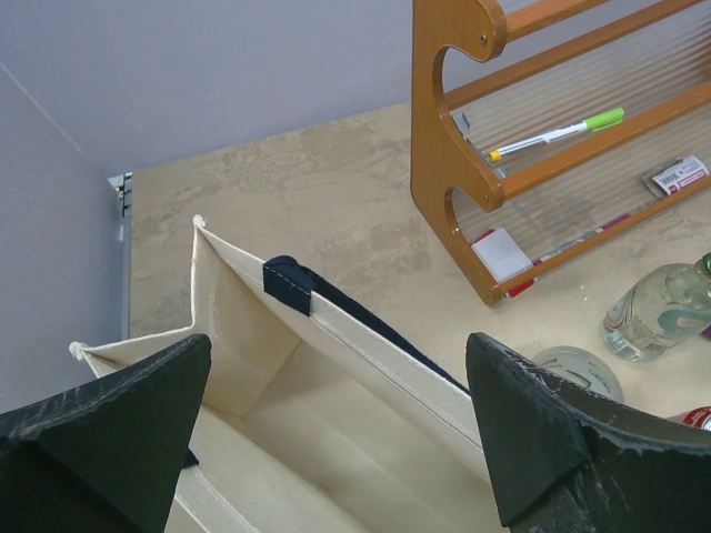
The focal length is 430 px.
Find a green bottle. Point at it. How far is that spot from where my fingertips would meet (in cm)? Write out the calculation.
Where the fingertips would meet: at (337, 343), depth ≈ 14.8 cm
Green bottle: at (664, 310), depth ≈ 37.4 cm
Ahead = object depth - fingertip depth = 37.4 - 14.8 = 22.6 cm
Right of the fingertips ≈ 27.4 cm
Down from the fingertips ≈ 1.0 cm
Straight-line distance = √(ahead² + right² + down²) = √(22.6² + 27.4² + 1.0²) = 35.5 cm
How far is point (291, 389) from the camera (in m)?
0.483
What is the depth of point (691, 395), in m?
0.445
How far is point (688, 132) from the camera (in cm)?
60.4
